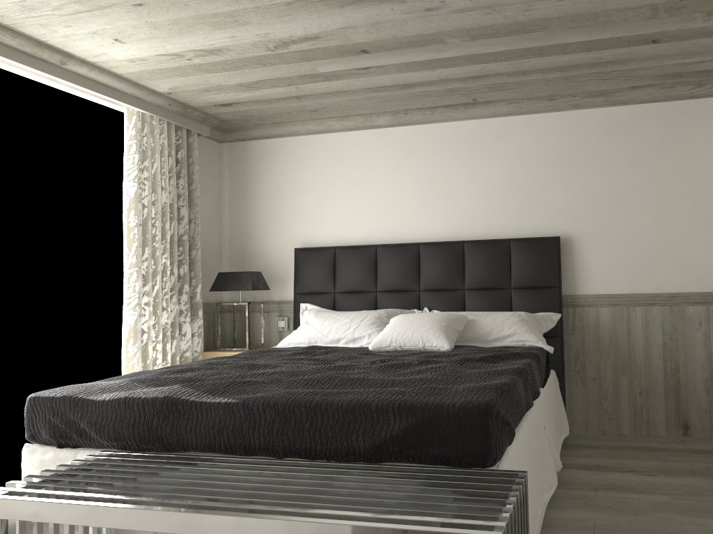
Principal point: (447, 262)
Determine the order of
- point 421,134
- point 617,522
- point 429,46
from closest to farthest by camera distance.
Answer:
point 617,522
point 429,46
point 421,134

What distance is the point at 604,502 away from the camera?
134 inches

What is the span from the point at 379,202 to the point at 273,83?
1427 mm

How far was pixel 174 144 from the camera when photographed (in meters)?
5.09

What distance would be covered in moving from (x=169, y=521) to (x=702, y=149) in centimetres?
449

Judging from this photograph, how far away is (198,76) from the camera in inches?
172

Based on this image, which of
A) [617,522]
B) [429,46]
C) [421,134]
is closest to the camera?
[617,522]

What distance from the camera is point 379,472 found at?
87.4 inches

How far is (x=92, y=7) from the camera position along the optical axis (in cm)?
329

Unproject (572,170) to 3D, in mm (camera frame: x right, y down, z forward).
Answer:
(1049, -776, 5102)

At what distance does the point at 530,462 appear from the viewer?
2938 mm

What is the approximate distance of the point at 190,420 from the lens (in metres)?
2.60

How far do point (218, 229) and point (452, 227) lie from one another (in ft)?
7.57

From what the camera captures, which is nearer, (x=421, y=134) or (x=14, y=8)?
(x=14, y=8)

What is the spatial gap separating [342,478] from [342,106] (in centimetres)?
368

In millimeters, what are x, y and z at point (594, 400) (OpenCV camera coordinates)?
(1206, 1137, 4990)

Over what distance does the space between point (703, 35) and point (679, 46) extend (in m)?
0.19

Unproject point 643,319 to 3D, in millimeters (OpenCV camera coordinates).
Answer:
(1579, 462, 4920)

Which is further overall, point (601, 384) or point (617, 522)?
point (601, 384)

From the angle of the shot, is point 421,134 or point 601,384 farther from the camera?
point 421,134

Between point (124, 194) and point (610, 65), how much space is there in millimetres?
3752

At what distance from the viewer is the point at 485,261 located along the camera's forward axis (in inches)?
201

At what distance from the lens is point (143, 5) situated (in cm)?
329
